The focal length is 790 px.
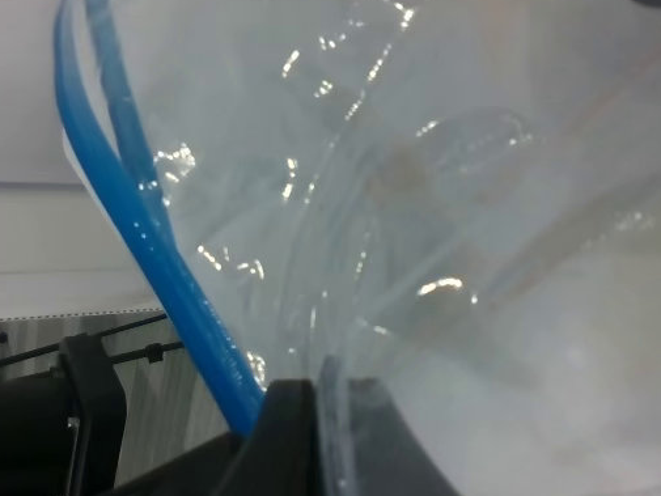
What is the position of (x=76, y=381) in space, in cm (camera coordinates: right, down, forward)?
(-19.1, 10.0, 58.9)

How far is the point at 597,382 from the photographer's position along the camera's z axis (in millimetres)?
254

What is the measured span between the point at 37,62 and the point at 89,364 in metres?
0.408

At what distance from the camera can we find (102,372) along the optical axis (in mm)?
600

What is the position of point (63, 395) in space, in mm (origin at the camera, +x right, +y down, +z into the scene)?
(-200, 111, 588)

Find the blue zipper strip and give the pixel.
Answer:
[143, 245]

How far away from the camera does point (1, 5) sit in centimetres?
80.6

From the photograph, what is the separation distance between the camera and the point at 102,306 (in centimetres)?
153.0

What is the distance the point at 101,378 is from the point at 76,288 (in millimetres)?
947

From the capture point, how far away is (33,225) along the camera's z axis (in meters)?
1.397

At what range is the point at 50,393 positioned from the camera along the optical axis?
58.6 cm

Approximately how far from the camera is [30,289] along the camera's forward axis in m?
1.452

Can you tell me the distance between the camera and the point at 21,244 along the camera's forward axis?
1405 millimetres

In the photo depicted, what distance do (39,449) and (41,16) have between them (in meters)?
0.812

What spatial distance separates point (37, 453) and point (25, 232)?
1.384 metres
